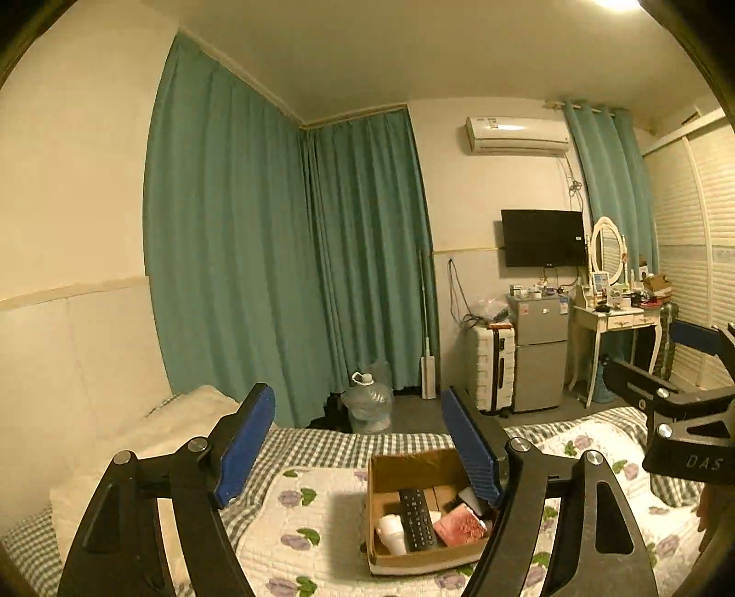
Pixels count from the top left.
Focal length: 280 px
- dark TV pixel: (542,238)
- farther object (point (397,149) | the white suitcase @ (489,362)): Point (397,149)
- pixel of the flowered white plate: Not visible
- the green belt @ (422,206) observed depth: No green belt in view
